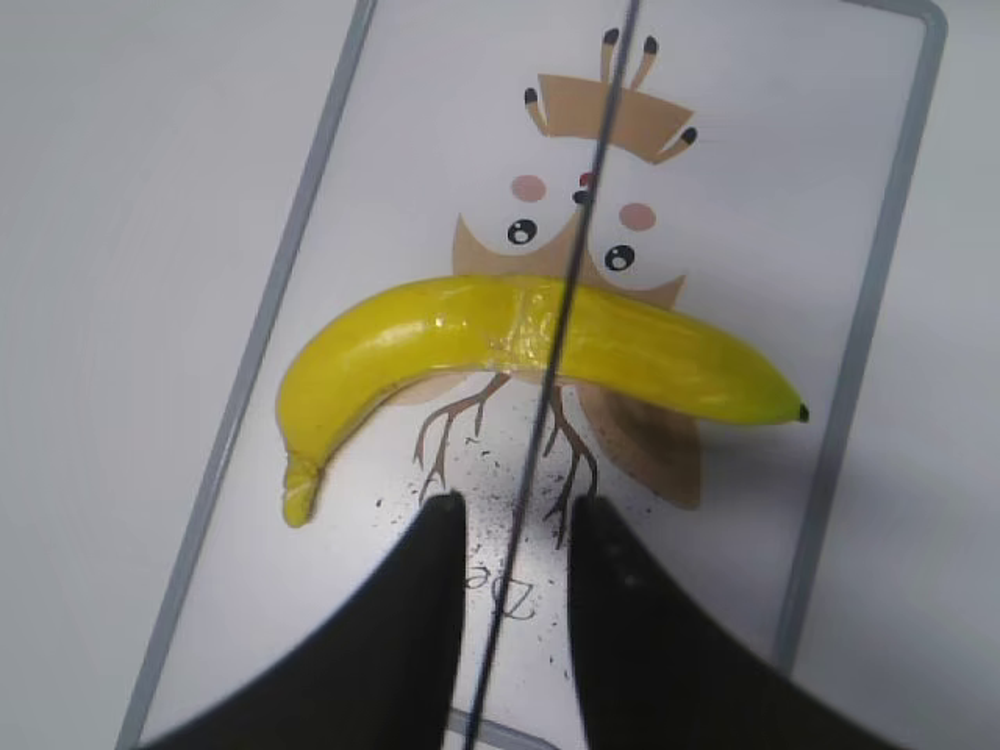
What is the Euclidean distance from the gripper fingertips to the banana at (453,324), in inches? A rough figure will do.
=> 6 in
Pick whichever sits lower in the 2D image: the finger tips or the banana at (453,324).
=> the finger tips
